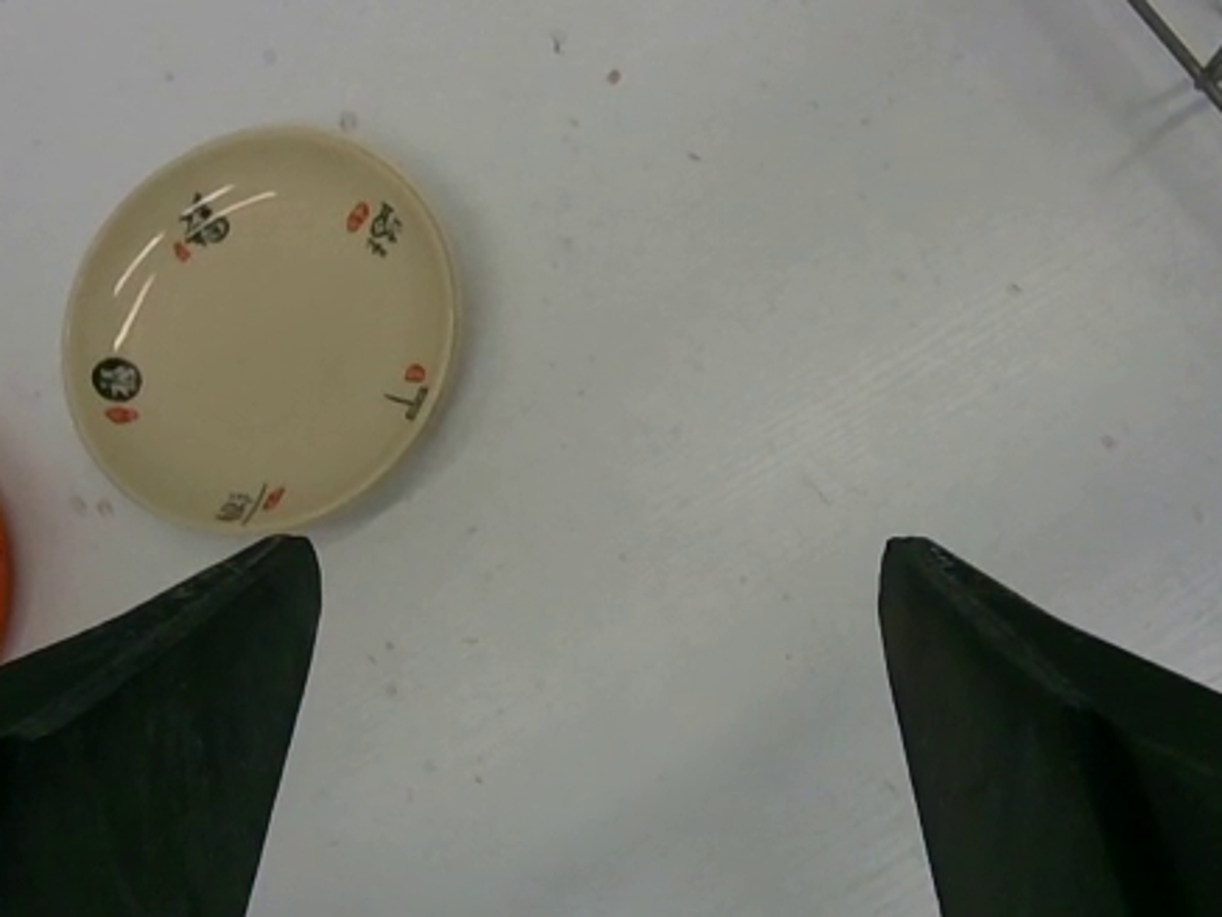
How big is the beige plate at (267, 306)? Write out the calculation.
Physical size ~ 15.3 cm
Edges: (114, 478), (407, 185)
Apparent size = sqrt((407 - 114)**2 + (478 - 185)**2) = 414 px
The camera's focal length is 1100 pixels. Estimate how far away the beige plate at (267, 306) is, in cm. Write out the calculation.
Distance from the camera = focal length * physical size / apparent size = 1100 * 15.3 / 414 = 40.7 cm
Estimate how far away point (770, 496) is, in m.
0.39
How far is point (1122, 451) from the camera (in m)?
0.38
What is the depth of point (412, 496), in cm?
40.9
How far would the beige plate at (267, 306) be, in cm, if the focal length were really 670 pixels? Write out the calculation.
Distance from the camera = focal length * physical size / apparent size = 670 * 15.3 / 414 = 24.8 cm
